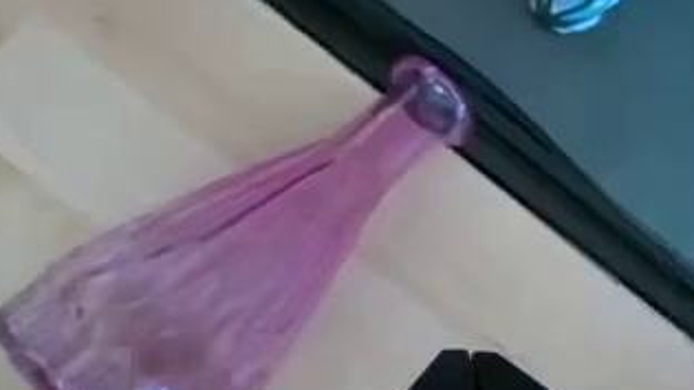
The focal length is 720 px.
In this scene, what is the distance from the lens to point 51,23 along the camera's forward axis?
0.252 m

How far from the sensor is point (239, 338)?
7.67 inches

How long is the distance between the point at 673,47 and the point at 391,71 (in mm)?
112

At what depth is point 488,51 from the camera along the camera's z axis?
26.3cm

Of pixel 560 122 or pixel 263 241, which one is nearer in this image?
pixel 263 241

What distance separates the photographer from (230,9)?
258mm

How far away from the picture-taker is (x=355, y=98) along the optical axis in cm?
25.8

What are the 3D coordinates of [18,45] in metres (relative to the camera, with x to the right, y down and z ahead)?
(-0.107, -0.049, 0.250)

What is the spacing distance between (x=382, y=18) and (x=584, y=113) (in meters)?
0.083

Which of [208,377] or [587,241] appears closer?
[208,377]

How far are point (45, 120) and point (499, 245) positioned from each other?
16.0cm

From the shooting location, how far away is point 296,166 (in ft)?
0.730

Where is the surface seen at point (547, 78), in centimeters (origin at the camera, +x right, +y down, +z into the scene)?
(7.5, -4.3, 26.4)

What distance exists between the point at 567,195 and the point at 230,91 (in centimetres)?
12.6

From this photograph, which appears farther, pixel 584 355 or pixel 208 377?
pixel 584 355

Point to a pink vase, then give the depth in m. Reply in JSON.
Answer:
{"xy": [214, 272], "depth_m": 0.198}

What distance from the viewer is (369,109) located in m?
0.255

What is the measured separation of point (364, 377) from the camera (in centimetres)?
24.4
